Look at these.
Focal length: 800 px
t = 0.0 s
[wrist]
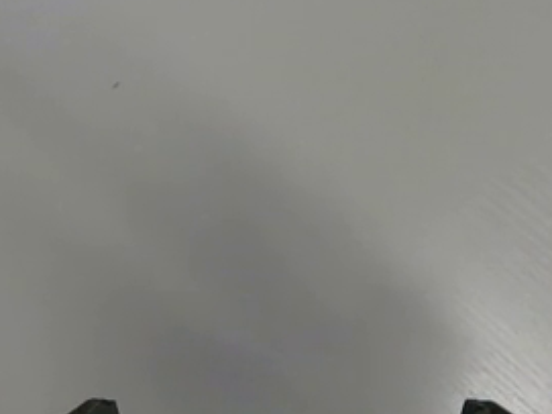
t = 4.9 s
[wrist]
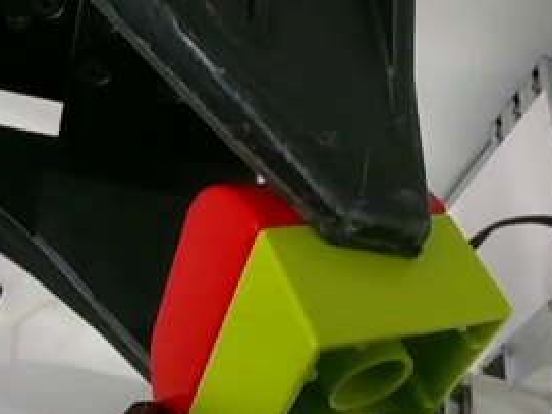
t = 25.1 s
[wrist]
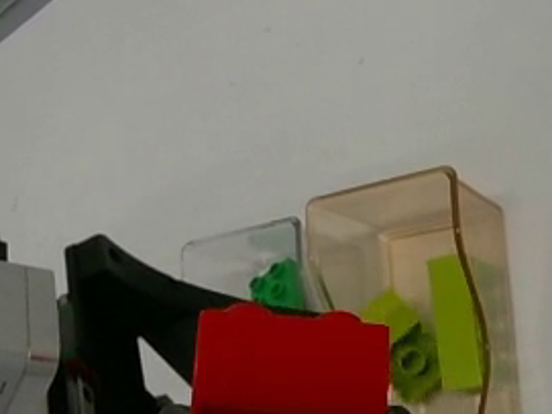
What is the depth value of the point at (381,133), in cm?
45.7

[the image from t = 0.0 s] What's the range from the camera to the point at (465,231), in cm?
31.6

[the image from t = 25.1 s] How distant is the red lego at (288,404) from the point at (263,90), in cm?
40.5

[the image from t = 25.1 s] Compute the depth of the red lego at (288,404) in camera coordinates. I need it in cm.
12.6

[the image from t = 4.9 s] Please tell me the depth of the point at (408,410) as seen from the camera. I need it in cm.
12.2

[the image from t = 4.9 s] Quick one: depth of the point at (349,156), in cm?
11.0

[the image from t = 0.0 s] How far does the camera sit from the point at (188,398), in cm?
32.0

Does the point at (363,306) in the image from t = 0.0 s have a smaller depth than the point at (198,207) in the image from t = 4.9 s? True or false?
false

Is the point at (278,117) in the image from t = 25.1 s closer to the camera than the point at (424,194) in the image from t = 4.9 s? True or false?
false

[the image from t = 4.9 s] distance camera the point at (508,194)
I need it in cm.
67.1

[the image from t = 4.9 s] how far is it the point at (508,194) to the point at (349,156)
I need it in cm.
59.1

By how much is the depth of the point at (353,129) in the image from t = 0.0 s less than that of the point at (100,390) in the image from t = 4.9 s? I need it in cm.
84.4

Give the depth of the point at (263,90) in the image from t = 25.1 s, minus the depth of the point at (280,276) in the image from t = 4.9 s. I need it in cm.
41.6

